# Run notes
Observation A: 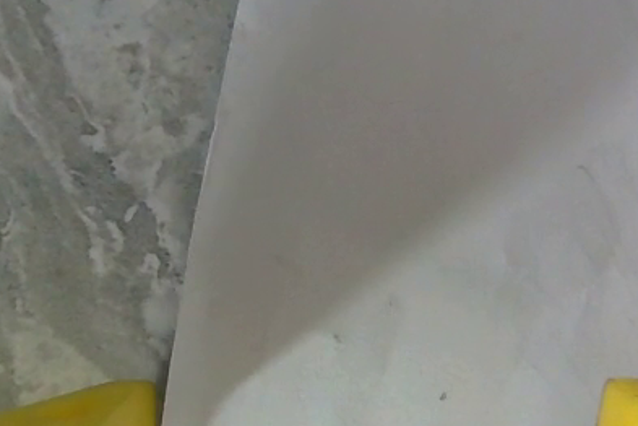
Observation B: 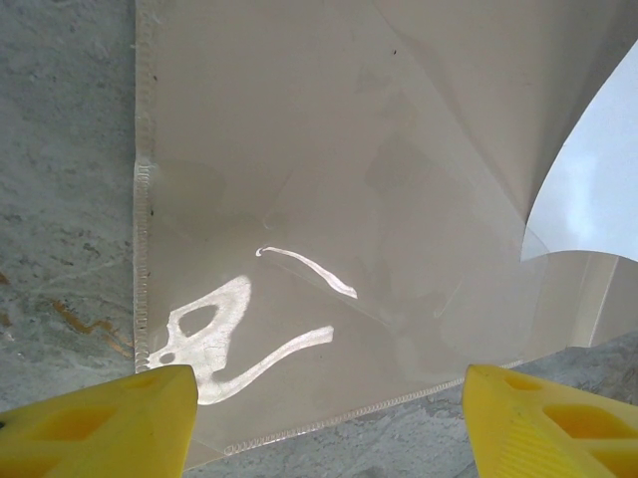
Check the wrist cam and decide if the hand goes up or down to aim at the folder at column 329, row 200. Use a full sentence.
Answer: In the wrist camera image, pointing straight at the folder at column 329, row 200 requires the gripper to move up.
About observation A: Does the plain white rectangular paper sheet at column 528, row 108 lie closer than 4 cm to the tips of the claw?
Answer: no
